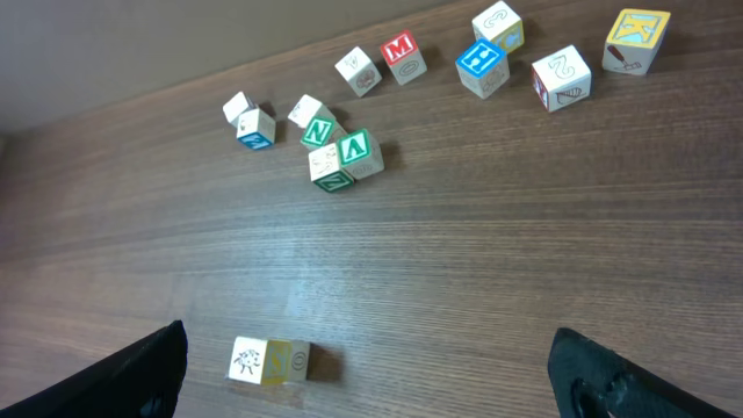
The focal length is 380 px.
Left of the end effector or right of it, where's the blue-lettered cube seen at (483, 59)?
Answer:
right
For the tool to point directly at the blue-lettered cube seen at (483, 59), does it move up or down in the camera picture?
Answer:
up
